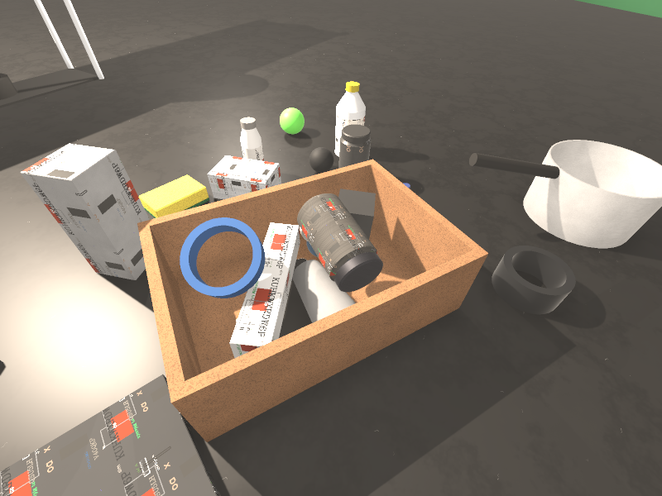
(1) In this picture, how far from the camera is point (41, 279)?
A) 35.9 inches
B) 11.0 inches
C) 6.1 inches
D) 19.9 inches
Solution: D) 19.9 inches
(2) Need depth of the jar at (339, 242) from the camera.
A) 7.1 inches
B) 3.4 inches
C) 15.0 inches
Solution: C) 15.0 inches
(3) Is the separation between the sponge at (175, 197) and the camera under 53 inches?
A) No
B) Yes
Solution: B) Yes
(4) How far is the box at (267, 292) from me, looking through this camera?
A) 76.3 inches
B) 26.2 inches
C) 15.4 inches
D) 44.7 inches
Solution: C) 15.4 inches
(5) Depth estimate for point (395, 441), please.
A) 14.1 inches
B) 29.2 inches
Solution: A) 14.1 inches
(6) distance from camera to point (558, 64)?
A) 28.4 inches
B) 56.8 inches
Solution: B) 56.8 inches
